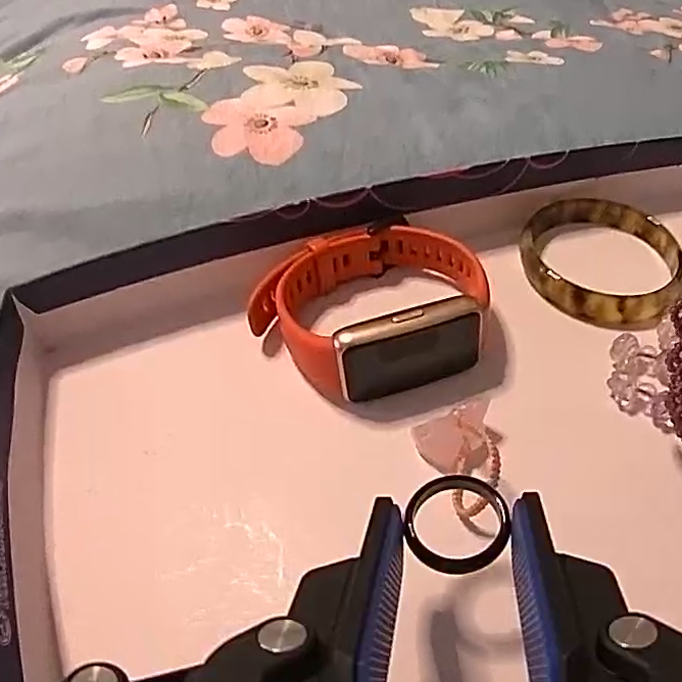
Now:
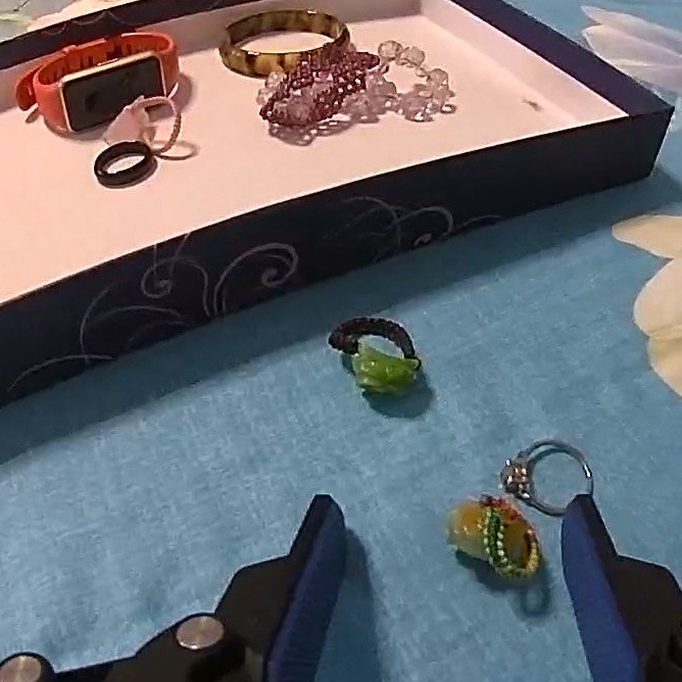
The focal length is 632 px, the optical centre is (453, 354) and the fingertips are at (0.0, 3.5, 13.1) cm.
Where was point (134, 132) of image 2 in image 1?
[463, 451]
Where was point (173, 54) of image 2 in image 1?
[486, 294]
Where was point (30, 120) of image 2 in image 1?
[269, 353]
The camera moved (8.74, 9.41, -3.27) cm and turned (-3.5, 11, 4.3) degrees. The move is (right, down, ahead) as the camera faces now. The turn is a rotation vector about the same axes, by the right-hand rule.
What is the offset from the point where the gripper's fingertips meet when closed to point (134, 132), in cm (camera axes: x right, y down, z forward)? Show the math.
Same point in image 1: (463, 451)
Lens distortion: too large to triangulate
Depth ≈ 20.0 cm
Right of the camera ≈ -11.8 cm
Down from the camera ≈ -8.2 cm
From the fingertips = (right, down, depth) - fingertips = (-11.8, -8.2, 20.0) - (0.0, 3.5, 13.1) = (-11.8, -11.7, 6.9) cm
Would the fingertips close on that exact spot? no
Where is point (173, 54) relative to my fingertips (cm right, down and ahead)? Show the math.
Same point in image 1: (486, 294)
Lens distortion: too large to triangulate
Depth ≈ 22.0 cm
Right of the camera ≈ -11.6 cm
Down from the camera ≈ -12.4 cm
From the fingertips = (right, down, depth) - fingertips = (-11.6, -12.4, 22.0) - (0.0, 3.5, 13.1) = (-11.6, -15.9, 8.9) cm
Would the fingertips close on that exact spot? no
